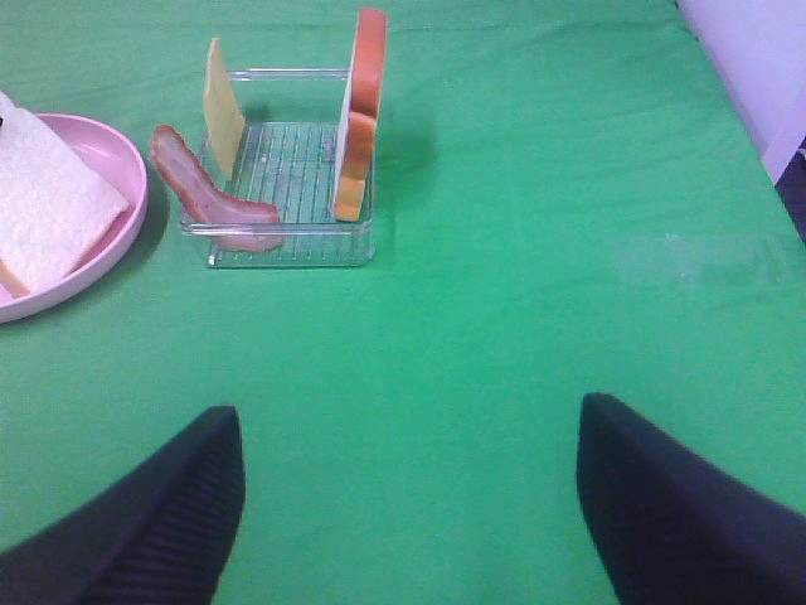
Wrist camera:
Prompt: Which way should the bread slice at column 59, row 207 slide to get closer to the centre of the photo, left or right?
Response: right

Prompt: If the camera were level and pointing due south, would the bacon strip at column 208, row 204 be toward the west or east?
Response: east

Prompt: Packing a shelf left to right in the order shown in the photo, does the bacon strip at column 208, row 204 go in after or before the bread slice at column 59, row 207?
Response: after

